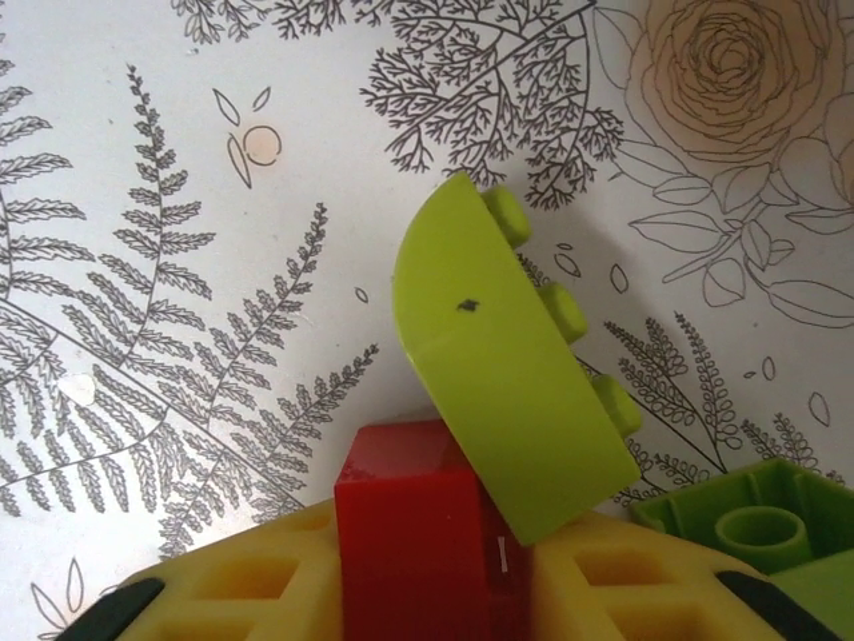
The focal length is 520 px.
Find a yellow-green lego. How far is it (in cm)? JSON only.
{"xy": [541, 433], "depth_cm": 6.8}
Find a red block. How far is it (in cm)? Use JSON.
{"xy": [434, 564], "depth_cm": 6.9}
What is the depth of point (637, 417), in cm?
7.1
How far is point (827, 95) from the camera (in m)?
0.099
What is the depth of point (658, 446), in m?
0.101
